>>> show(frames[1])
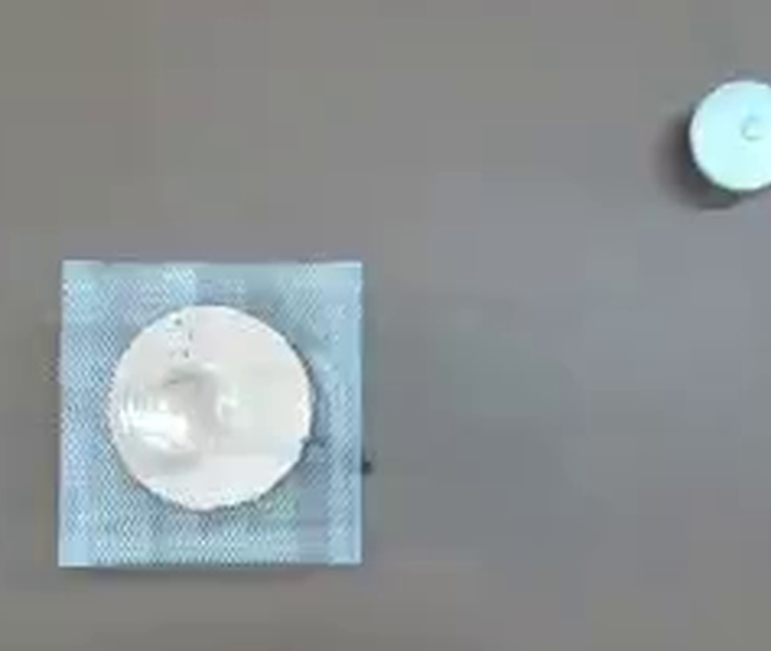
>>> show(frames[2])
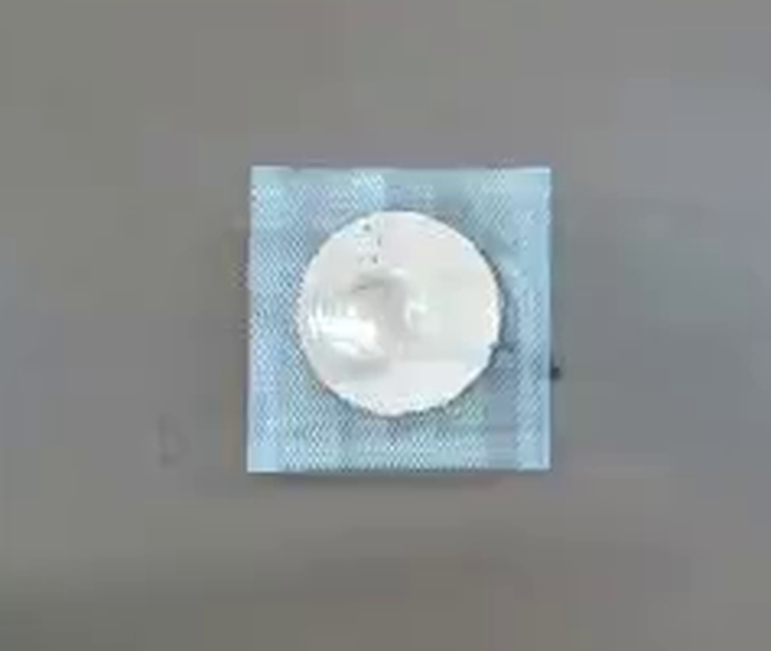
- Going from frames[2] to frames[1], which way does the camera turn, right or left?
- Right.
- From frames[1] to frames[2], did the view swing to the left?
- Yes.
